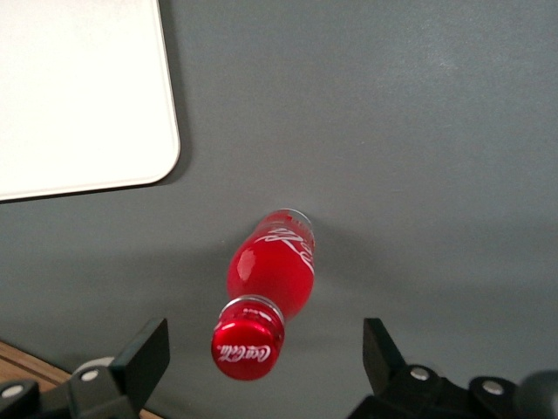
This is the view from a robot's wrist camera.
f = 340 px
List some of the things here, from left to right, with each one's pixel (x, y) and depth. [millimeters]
- white tray: [86, 102]; 296 mm
- red Coca-Cola bottle: [270, 277]; 168 mm

